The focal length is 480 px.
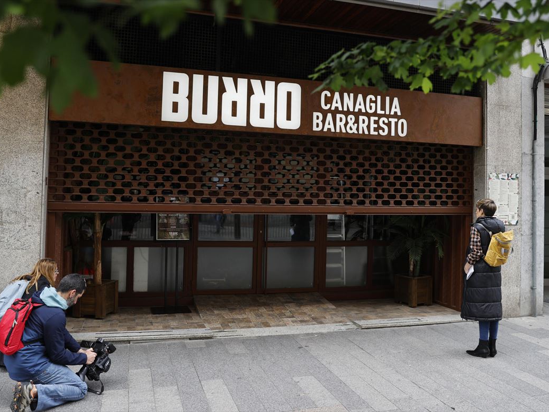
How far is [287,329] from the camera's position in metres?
7.41

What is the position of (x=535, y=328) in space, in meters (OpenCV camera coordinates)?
(4.28, 2.01, 7.96)

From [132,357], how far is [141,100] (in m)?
3.41

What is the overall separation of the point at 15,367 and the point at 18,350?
0.62 ft

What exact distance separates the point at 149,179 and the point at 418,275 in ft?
17.6

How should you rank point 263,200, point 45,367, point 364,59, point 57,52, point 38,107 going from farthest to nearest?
1. point 263,200
2. point 38,107
3. point 45,367
4. point 364,59
5. point 57,52

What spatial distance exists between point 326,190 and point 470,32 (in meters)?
4.85

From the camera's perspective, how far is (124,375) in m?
5.43

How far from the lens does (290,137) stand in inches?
295

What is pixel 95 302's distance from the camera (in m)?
7.53

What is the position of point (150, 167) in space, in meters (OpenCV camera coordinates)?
(-1.82, -0.57, 6.98)

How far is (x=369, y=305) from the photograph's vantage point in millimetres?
9192

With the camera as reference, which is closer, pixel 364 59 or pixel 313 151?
pixel 364 59

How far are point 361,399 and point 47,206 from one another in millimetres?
4755

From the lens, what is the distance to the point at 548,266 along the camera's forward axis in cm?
1192

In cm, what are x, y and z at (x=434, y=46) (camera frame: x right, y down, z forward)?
(98, -98, 294)

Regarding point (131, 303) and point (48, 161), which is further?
point (131, 303)

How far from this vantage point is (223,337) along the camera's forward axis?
7.01m

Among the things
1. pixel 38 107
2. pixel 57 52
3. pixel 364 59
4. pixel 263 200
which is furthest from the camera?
pixel 263 200

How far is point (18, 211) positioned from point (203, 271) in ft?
11.9

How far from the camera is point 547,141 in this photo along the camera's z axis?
1225 centimetres

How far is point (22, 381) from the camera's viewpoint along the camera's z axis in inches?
176

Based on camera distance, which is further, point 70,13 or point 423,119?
point 423,119
